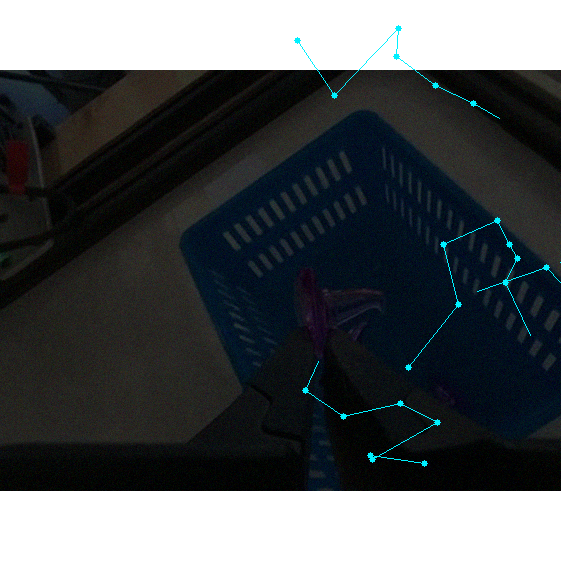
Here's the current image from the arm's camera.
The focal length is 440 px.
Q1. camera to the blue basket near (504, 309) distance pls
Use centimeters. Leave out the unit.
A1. 18.3

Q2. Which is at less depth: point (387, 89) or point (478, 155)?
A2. point (478, 155)

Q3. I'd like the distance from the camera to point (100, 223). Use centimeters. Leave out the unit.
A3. 32.0

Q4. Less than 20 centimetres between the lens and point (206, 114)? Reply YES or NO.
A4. NO

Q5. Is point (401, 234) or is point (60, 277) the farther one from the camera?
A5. point (60, 277)

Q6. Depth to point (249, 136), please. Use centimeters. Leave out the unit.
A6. 32.2

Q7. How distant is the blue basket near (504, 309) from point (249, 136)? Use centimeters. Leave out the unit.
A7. 21.5

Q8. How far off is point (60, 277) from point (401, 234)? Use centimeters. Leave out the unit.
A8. 24.9

